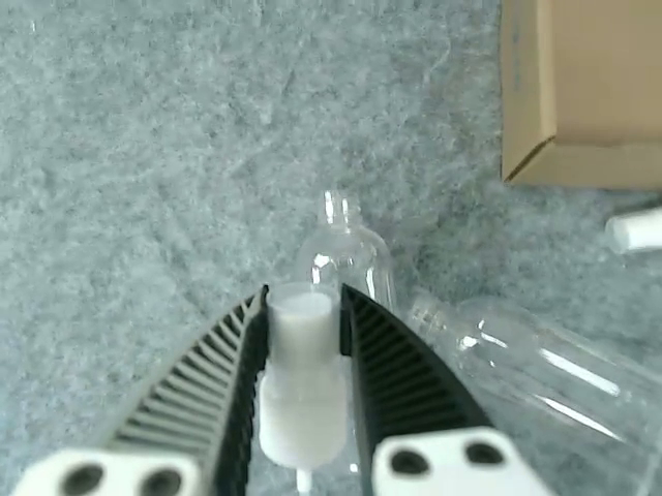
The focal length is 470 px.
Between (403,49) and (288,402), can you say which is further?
(403,49)

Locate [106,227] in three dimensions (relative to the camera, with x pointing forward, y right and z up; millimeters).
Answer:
(212, -97, 8)

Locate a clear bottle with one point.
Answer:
(347, 253)

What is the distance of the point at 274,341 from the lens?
12.5 cm

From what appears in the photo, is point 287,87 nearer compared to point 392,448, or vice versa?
point 392,448

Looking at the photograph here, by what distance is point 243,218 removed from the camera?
21.2cm

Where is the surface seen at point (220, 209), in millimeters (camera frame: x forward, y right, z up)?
(213, -46, 16)

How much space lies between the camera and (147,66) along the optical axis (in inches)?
8.90

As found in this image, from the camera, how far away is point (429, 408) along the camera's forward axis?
0.089 meters

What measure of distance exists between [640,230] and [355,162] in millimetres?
123

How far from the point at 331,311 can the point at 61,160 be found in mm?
163

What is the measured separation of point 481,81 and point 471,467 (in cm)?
19.3

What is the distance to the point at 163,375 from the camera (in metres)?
0.098

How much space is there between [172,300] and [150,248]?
0.025m

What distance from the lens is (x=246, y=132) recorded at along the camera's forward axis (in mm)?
221

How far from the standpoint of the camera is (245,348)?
107mm

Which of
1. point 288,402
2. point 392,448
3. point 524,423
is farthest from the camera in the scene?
point 524,423

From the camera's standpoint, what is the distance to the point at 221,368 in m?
0.101
